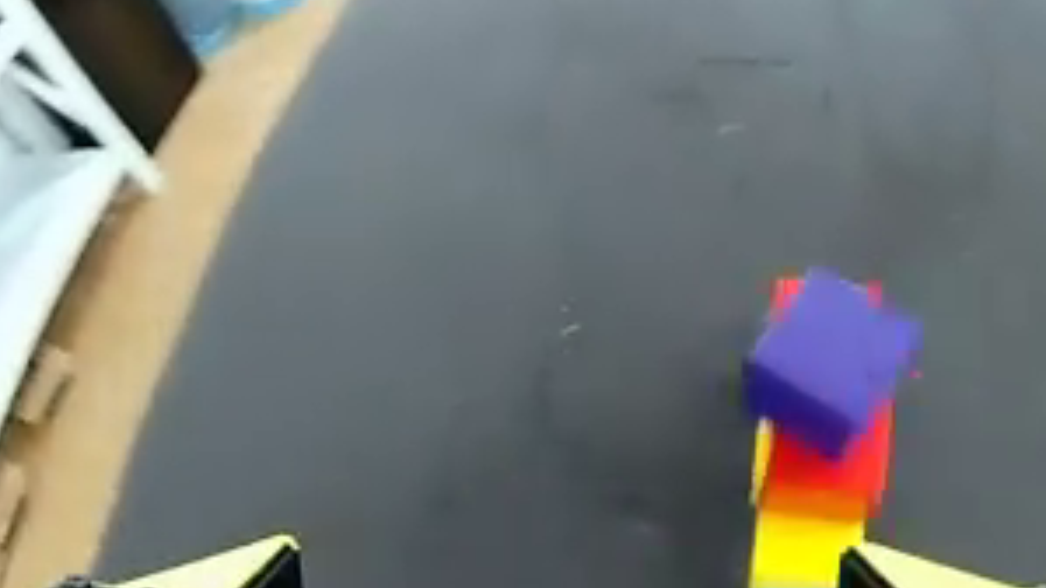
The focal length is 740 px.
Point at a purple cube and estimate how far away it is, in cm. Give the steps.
Position in the image: (830, 355)
Edges: (788, 430), (867, 294)
Apparent size = √((867 - 788)² + (430 - 294)²) = 157 px
True size ≈ 3.6 cm
Depth = focal length × true size / apparent size = 740 × 3.6 / 157 = 17.0 cm
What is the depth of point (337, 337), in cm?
35.9
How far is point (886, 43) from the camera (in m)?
0.409
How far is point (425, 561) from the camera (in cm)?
29.2
